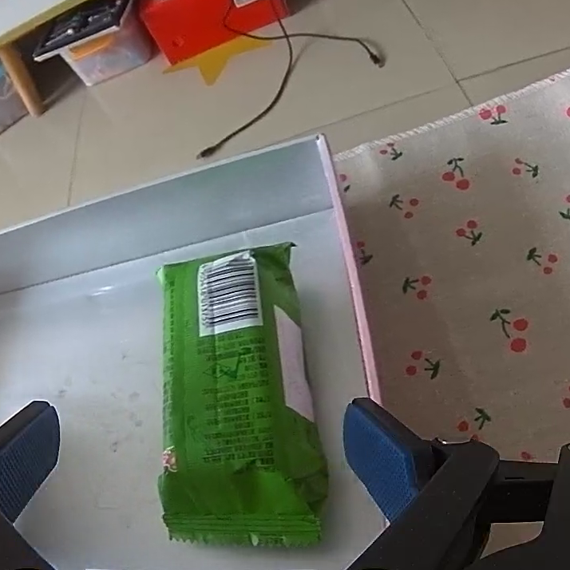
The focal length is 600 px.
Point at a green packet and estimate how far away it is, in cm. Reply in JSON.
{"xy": [247, 475], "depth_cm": 16.9}
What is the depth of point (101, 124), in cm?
97.0
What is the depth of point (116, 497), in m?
0.224
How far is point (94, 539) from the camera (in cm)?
21.7
